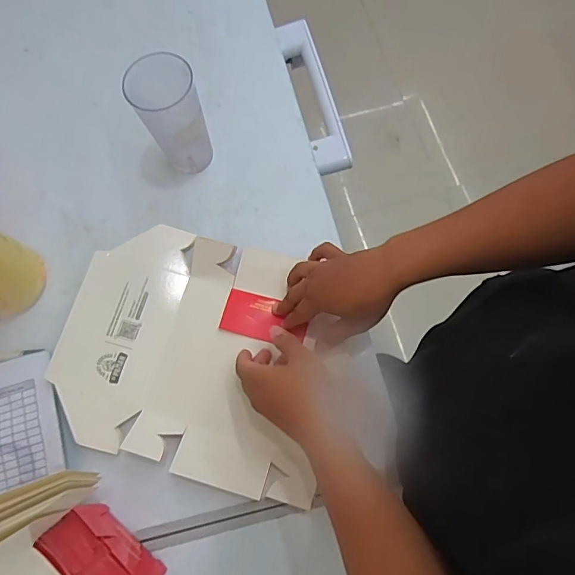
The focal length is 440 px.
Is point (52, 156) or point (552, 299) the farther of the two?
point (52, 156)

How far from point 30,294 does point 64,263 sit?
6.0cm

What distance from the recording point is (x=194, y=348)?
56.4 cm

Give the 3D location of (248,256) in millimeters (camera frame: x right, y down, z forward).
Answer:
(-51, -40, 578)

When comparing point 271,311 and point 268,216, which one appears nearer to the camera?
point 271,311

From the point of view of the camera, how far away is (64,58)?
72.1 cm

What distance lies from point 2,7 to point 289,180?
2.009 feet

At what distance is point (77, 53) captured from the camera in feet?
2.356

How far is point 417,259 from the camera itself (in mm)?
436

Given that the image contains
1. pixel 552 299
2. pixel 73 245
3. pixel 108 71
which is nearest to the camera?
pixel 552 299

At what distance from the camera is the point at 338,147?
0.665m

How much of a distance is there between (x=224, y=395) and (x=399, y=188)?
1329 millimetres

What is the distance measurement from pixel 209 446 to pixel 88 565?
16.0 cm

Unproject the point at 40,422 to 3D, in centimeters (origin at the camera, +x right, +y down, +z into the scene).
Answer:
(-29.5, 16.2, 52.8)

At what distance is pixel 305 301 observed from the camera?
497mm

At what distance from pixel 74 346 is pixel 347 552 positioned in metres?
0.384

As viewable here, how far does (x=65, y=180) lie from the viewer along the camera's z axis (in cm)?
64.1

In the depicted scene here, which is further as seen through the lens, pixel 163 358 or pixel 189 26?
pixel 189 26

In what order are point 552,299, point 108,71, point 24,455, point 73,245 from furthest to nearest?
1. point 108,71
2. point 73,245
3. point 24,455
4. point 552,299

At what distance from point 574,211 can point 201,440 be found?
1.463 feet

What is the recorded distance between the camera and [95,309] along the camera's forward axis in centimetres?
55.2

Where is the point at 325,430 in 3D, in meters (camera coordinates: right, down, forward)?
(0.038, 0.142, 0.438)

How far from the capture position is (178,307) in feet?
1.885
